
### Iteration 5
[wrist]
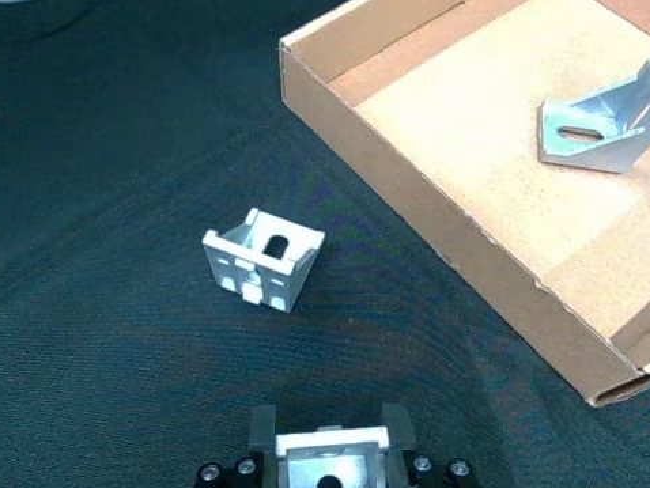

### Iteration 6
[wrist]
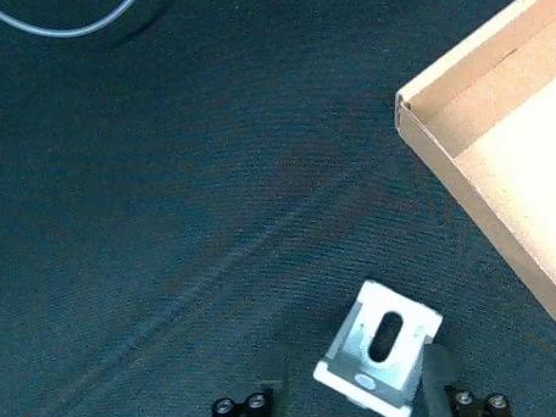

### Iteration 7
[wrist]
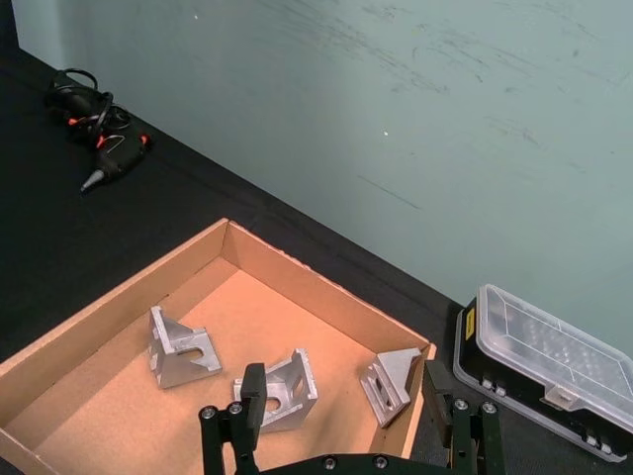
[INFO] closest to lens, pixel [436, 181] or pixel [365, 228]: Pixel [436, 181]
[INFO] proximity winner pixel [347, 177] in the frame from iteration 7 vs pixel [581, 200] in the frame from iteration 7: Pixel [581, 200] in the frame from iteration 7
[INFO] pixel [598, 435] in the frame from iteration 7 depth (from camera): 31.3 cm
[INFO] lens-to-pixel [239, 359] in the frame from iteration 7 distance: 27.4 cm
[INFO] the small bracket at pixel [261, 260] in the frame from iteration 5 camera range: 19.0 cm
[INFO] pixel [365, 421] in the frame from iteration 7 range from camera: 27.2 cm
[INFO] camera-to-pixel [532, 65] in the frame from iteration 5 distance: 29.8 cm
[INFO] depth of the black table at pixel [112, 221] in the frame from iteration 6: 23.5 cm
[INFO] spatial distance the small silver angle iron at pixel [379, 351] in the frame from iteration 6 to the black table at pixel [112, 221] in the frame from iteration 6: 13.7 cm
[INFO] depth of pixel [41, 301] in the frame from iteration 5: 22.0 cm
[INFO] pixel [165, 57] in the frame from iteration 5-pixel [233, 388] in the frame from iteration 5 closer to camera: Pixel [233, 388] in the frame from iteration 5
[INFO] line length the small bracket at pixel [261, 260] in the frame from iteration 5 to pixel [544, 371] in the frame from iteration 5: 12.3 cm
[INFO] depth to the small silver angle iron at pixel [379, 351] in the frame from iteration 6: 19.8 cm
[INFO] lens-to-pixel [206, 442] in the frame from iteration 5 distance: 19.9 cm
